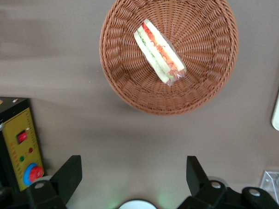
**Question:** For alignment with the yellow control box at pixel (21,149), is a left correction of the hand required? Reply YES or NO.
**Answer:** YES

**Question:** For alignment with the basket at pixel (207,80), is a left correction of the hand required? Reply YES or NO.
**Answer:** NO

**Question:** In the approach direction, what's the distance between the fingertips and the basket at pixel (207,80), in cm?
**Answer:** 27.6 cm from the fingertips.

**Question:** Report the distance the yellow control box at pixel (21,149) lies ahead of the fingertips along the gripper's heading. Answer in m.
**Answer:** 0.278 m more.

